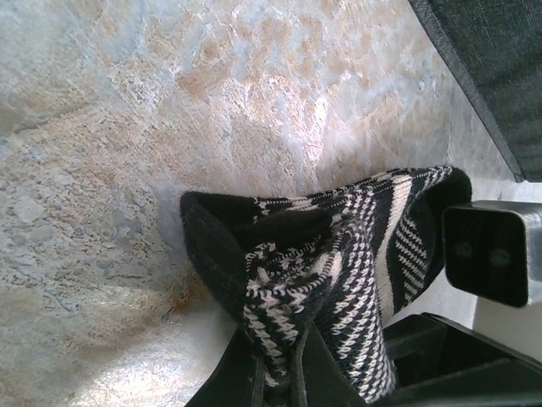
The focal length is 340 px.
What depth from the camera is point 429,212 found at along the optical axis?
15.7 cm

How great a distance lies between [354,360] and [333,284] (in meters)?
0.028

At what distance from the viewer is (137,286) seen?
86 millimetres

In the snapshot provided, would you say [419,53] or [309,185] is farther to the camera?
[419,53]

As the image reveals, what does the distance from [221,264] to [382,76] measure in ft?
0.386

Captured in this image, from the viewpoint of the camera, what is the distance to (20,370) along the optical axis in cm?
7.1

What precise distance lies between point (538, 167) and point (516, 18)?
0.223 meters

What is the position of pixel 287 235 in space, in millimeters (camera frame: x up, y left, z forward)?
(-9, -5, 97)

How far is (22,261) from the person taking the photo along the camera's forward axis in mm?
68

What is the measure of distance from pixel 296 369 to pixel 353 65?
0.383 ft

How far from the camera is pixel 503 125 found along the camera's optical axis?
254 mm

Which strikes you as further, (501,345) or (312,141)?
(501,345)

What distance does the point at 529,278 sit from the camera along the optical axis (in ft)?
0.440

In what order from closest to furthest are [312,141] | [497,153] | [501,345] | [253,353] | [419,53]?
1. [253,353]
2. [312,141]
3. [501,345]
4. [419,53]
5. [497,153]

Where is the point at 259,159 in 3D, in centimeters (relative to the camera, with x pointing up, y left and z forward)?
(1.4, 0.4, 10.8)

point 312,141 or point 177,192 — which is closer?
point 177,192

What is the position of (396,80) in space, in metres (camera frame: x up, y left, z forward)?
(0.059, -0.060, 0.160)

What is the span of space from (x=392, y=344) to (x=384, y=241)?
0.049 m

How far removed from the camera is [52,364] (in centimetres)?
7.5

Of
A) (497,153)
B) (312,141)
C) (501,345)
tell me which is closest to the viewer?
(312,141)

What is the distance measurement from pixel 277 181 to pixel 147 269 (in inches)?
2.00

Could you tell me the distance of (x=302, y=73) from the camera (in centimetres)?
11.6

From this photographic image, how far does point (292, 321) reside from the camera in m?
0.072
